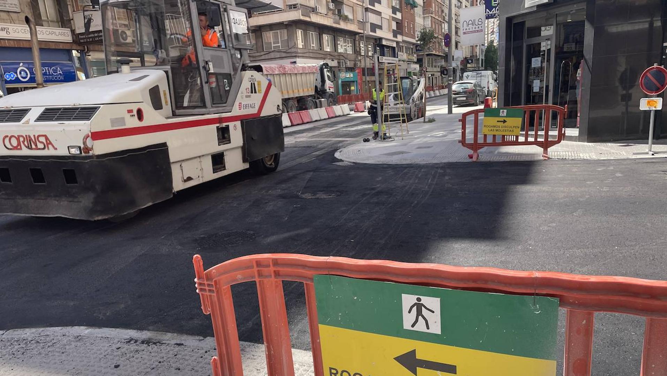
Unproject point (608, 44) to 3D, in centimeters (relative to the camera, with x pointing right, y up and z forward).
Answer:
(664, 348, 1082)

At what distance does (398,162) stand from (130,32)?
6.28m

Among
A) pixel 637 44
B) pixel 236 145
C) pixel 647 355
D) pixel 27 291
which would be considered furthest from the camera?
pixel 637 44

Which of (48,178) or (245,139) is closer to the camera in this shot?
(48,178)

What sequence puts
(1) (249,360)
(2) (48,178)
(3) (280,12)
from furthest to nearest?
(3) (280,12) > (2) (48,178) > (1) (249,360)

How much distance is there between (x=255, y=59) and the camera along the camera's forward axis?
42656 mm

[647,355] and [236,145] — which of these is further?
[236,145]

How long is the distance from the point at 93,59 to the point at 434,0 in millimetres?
64823

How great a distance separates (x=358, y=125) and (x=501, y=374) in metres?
20.8

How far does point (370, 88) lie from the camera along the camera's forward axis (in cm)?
5506

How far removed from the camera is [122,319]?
3.82 meters

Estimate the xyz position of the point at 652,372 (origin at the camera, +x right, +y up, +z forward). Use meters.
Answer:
(1.12, -0.65, 1.58)

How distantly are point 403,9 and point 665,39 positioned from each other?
5747cm

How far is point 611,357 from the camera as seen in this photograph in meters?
2.87

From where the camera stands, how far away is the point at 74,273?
4.87 meters

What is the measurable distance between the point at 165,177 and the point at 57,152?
1453 mm

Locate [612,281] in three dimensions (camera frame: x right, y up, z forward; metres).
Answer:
(0.95, -0.32, 1.52)

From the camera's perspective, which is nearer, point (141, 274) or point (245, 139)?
point (141, 274)

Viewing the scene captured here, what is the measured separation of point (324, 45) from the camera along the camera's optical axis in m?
45.6

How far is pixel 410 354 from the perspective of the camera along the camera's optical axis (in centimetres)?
181

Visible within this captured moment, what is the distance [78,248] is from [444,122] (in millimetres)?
16620

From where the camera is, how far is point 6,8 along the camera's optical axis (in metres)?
18.5

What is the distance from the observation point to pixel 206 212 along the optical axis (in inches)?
281
